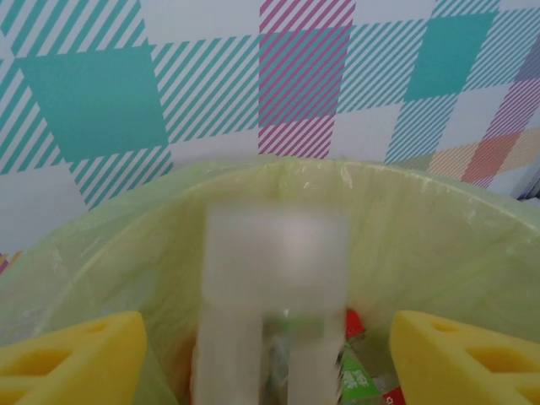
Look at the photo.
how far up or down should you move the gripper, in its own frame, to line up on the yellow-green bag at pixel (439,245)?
Down 4.6 cm
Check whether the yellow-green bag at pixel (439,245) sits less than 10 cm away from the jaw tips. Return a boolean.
False
